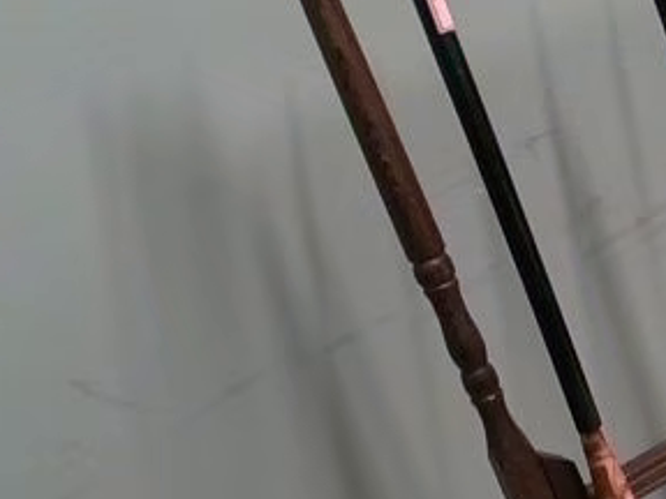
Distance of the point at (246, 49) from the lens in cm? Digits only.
36.1
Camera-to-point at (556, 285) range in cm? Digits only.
39.1
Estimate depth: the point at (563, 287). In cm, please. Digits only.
39.5
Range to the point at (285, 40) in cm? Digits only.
36.4
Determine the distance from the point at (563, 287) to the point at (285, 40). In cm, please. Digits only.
15.7
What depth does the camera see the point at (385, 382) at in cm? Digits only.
38.4
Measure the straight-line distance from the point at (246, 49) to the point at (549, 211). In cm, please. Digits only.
14.4
